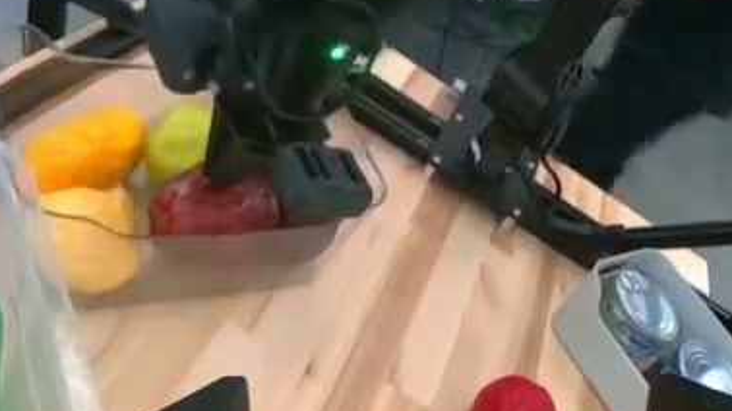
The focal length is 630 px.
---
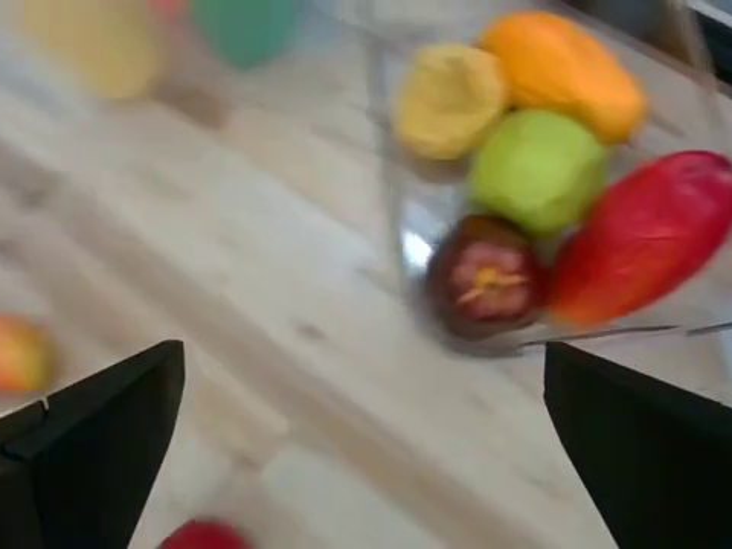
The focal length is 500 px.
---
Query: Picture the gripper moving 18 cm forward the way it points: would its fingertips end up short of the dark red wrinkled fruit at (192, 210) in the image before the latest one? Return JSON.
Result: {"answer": true}
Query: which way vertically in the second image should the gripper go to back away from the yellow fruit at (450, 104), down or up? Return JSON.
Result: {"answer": "down"}
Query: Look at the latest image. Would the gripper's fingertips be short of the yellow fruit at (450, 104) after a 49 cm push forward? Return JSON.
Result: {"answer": false}
